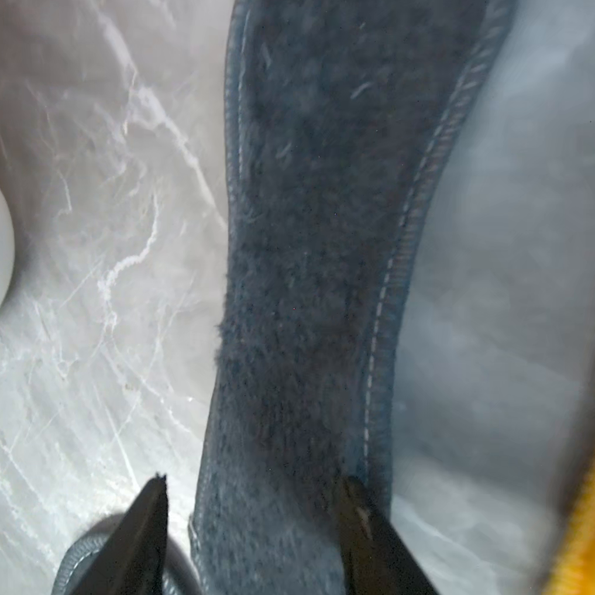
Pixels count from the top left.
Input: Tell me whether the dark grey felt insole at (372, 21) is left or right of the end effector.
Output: right
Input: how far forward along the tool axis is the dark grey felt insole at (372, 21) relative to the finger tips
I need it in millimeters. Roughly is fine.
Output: 79
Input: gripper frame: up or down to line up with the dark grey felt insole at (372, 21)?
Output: up
